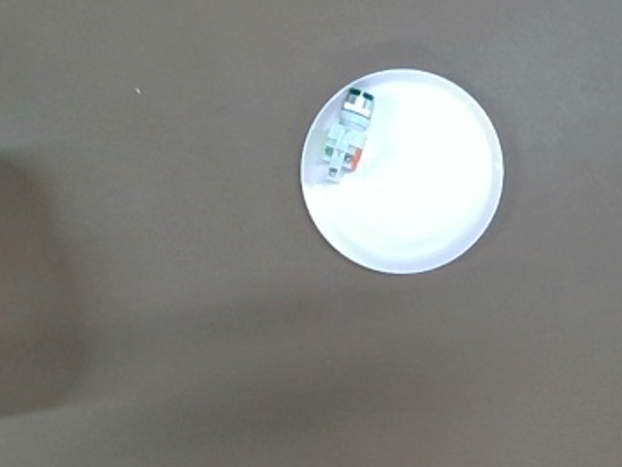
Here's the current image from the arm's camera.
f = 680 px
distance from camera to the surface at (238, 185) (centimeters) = 66.0
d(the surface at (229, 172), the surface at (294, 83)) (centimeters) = 10.3
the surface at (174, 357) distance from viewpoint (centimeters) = 68.5
